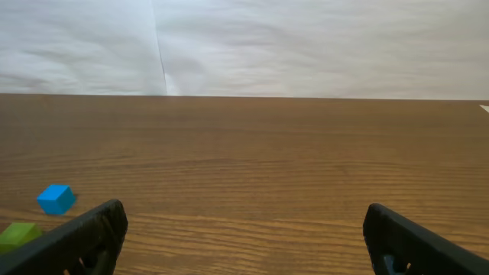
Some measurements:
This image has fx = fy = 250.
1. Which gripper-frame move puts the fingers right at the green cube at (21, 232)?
left by 24.2 cm, then down by 14.1 cm, then forward by 11.1 cm
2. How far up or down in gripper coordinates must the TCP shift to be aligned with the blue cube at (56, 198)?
down by 13.9 cm
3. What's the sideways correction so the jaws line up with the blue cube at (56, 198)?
left by 23.7 cm
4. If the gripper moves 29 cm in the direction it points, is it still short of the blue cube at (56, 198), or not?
no
